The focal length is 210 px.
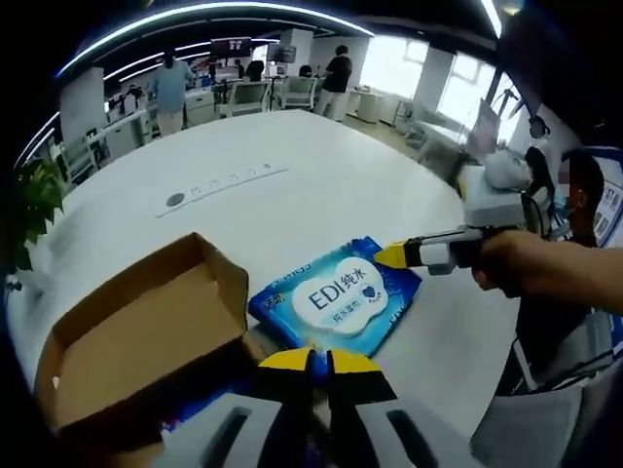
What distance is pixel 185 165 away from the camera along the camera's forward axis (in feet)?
1.32

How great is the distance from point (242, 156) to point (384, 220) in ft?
1.21

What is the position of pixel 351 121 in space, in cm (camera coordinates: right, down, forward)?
(62.8, -271.2, 353.6)

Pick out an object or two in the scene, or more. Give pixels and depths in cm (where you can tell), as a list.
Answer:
- large white table (291,194): 36.1 cm
- open brown cardboard shoe box (137,331)

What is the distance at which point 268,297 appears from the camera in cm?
18.5

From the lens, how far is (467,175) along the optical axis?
161 millimetres

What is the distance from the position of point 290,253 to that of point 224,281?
13.3cm

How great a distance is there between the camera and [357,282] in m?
0.21

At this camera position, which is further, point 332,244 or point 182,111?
point 182,111

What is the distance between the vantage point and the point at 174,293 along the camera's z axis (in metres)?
0.17

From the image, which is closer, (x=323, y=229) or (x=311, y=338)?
(x=311, y=338)

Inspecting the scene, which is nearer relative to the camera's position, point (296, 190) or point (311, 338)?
point (311, 338)

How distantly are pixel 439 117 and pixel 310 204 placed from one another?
4283 mm

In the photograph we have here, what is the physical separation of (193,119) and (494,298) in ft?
10.16

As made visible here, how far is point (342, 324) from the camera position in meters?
0.18

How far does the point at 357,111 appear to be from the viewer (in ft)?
11.90

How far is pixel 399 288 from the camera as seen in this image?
221mm

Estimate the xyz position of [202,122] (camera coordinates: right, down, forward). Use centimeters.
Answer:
(-155.5, -173.0, 195.1)
